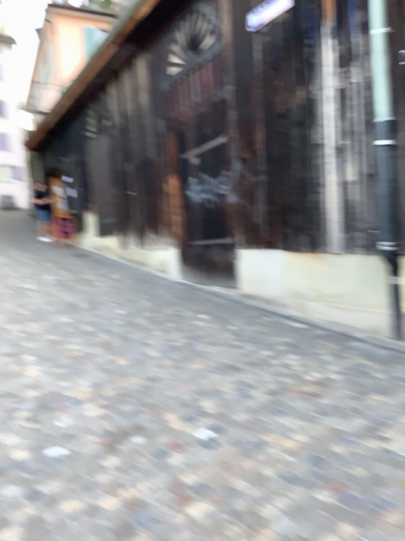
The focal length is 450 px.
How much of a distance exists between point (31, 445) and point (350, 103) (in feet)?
13.0

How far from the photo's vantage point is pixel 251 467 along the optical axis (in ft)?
7.66

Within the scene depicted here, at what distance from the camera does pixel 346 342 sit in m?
4.28

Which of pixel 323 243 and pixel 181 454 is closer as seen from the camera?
pixel 181 454

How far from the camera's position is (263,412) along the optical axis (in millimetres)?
2939

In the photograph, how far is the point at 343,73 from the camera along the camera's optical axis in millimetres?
4414

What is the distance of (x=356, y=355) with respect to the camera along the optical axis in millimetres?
3898

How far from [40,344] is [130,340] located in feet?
2.86

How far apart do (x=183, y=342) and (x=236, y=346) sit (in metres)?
0.54

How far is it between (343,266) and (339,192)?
0.75 metres

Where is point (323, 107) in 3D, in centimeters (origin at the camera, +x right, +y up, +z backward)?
(125, 162, -469)

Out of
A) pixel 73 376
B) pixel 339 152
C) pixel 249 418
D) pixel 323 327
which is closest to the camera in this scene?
pixel 249 418

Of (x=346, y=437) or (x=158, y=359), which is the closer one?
(x=346, y=437)

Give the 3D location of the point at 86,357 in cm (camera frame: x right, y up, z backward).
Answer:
(-104, -83, -409)

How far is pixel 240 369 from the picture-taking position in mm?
3697

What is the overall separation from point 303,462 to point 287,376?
1.18 meters

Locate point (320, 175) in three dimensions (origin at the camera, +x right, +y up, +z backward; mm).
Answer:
(1255, 939, -4793)

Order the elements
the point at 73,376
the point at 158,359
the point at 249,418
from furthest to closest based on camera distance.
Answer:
the point at 158,359 > the point at 73,376 > the point at 249,418

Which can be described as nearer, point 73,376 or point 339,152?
point 73,376

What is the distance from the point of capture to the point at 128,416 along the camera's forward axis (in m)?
2.97

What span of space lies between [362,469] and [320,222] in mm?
2969

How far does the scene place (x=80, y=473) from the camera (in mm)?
2348

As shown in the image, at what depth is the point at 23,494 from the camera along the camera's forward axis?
2178 millimetres
